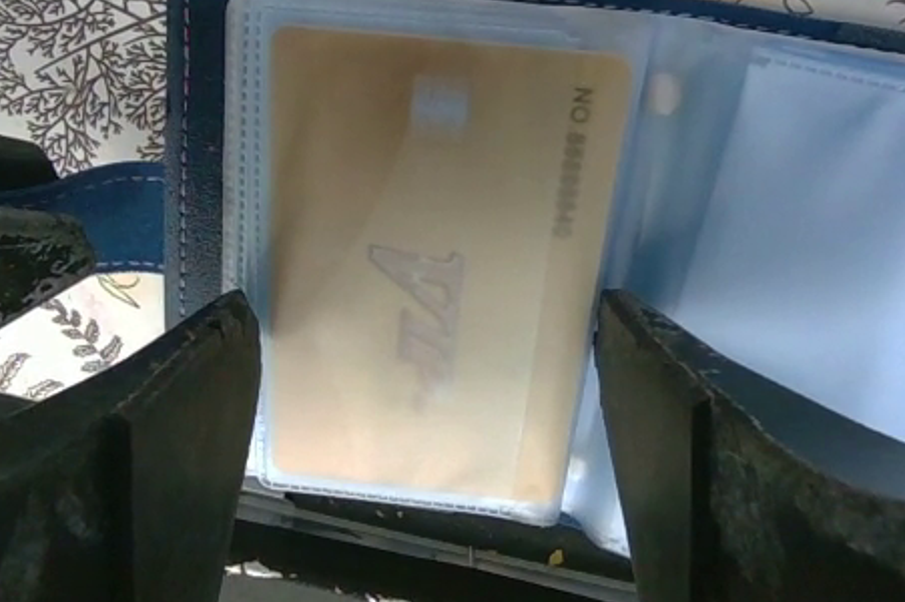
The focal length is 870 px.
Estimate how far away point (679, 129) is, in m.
0.132
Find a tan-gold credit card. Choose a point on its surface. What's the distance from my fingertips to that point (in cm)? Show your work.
Where the fingertips would meet: at (427, 311), depth ≈ 14.9 cm
Tan-gold credit card: at (444, 139), depth ≈ 13.3 cm
Forward = object depth - fingertip depth = 13.3 - 14.9 = -1.6 cm
Right of the fingertips ≈ 0.3 cm
Down from the fingertips ≈ -2.8 cm
Straight-line distance = √(forward² + right² + down²) = √((-1.6)² + 0.3² + (-2.8)²) = 3.2 cm
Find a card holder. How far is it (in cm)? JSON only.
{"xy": [899, 205], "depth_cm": 12.8}
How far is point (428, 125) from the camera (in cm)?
13.2
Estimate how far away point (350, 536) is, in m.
0.199
